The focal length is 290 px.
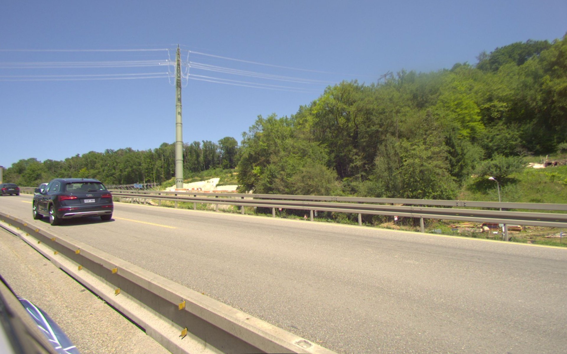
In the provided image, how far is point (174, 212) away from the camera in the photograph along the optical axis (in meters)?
14.9

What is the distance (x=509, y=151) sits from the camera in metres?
52.2

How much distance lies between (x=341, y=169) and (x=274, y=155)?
20748mm

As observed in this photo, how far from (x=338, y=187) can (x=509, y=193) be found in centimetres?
2204

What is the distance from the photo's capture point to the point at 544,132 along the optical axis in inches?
1939

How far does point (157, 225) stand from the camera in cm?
1012

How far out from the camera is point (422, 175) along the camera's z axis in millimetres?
39993

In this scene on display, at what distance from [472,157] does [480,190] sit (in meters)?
7.79

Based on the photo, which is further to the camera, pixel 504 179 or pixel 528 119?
pixel 528 119

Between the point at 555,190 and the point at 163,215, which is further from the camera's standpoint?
the point at 555,190

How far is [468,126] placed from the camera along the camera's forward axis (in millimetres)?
53834

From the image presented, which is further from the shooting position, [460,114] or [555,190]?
[460,114]

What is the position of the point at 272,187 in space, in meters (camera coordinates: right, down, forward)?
(-1.31, 2.26, 58.81)

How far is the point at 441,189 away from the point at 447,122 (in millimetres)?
14179

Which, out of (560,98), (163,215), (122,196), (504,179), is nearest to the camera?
(122,196)

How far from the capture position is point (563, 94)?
47256mm

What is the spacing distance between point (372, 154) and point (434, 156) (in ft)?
46.2

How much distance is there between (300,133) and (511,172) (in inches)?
1587

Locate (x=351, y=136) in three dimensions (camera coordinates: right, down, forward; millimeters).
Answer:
(15411, -8260, 62766)

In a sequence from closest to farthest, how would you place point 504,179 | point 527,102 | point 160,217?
point 160,217 < point 504,179 < point 527,102

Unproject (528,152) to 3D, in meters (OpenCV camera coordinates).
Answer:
(42.90, -3.98, 50.77)

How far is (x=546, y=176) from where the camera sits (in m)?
42.4

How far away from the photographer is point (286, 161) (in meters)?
59.8
